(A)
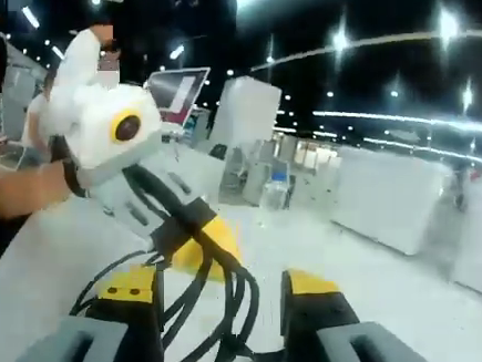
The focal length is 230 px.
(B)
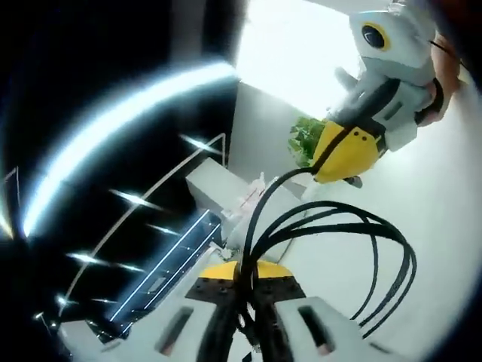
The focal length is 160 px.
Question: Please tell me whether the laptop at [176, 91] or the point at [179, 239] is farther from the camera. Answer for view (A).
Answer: the laptop at [176, 91]

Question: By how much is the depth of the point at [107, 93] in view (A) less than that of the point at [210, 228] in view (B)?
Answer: 502.4 cm

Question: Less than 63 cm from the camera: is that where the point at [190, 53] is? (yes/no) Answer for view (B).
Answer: no

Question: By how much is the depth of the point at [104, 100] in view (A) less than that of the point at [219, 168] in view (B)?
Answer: 317.5 cm

